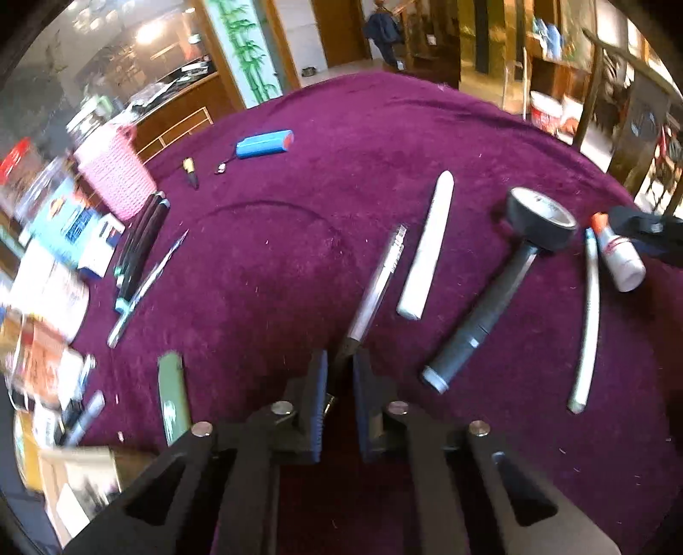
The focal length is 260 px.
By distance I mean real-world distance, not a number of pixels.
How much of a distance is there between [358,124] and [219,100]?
853 millimetres

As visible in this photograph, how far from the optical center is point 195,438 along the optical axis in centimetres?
6.1

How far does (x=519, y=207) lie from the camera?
0.425 feet

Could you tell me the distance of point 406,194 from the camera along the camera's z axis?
195 mm

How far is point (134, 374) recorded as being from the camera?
0.150m

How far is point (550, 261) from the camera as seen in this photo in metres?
0.139

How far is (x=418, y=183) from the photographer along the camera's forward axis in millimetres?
199

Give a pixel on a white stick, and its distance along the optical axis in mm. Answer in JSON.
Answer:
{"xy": [427, 248], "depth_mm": 151}

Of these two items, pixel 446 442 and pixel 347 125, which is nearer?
pixel 446 442

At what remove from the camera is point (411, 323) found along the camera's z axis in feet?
0.456

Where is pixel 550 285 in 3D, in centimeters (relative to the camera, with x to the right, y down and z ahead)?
(13.7, -0.1, 13.0)

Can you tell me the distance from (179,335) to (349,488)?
0.489 ft

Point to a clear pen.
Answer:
[376,282]

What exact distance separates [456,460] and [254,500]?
59 mm

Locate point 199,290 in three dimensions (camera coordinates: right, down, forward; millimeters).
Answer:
(-107, 2, 181)

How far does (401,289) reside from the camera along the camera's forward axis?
0.494 feet

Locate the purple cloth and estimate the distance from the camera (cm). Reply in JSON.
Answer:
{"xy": [299, 265], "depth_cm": 17.5}

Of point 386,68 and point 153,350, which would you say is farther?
point 386,68

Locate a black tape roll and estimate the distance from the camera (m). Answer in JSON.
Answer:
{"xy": [540, 220], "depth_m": 0.120}

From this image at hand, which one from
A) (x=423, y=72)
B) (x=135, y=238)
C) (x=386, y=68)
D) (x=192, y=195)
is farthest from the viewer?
(x=386, y=68)

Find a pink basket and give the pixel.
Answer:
(115, 175)

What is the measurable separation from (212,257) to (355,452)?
17.8 centimetres

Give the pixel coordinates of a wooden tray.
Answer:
(77,465)
